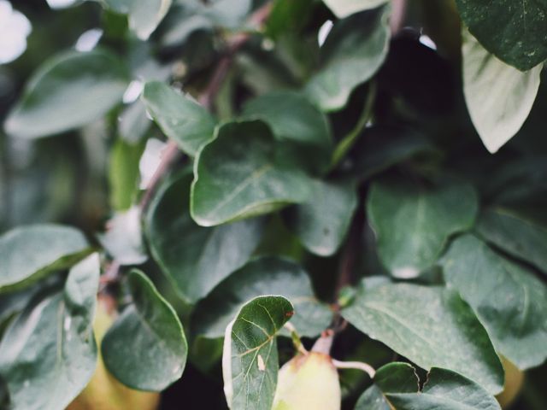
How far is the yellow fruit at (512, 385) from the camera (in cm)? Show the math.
Endpoints: (508, 360), (503, 408)
Real size ≈ 3.6 cm
Size in the image = √((508 - 503)² + (408 - 360)²) = 48 px
Focal length ≈ 620 px
Distance from the camera = focal length × real size / size in the image = 620 × 3.6 / 48 = 46.5 cm
